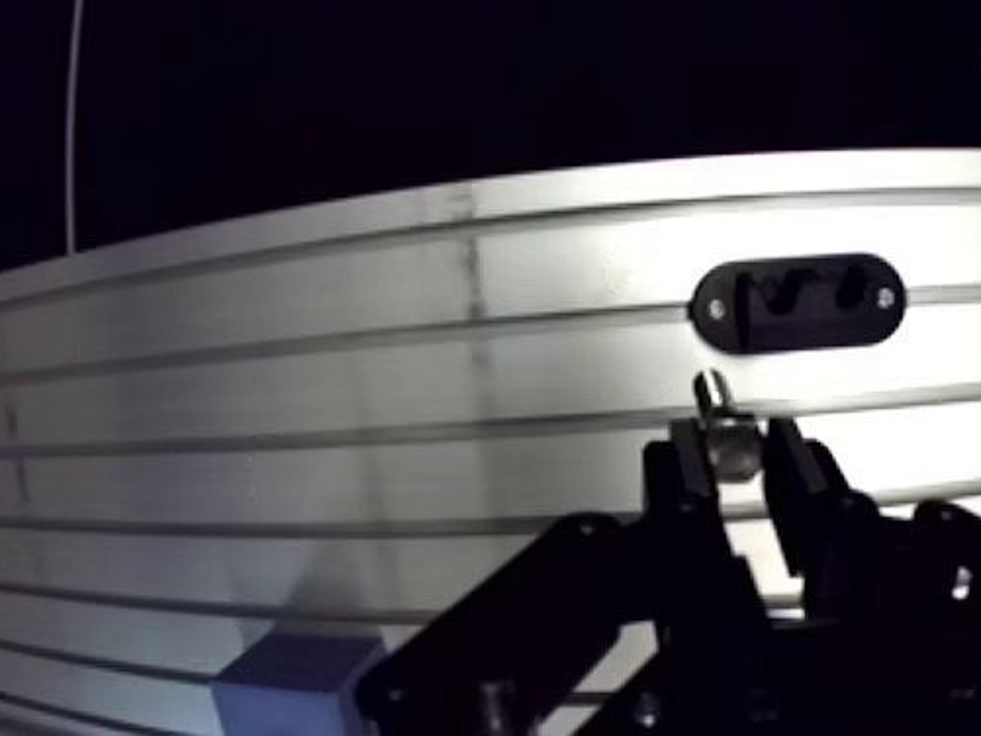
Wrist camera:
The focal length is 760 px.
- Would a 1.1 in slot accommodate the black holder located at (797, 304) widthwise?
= Nope.
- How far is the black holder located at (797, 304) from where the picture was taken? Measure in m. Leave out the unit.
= 0.332
